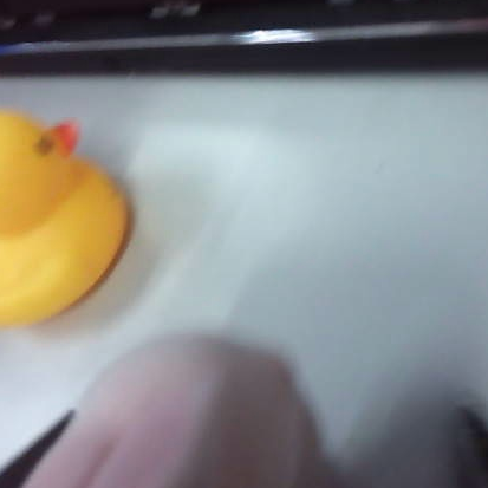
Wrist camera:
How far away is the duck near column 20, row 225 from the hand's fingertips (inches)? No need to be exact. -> approximately 3 inches
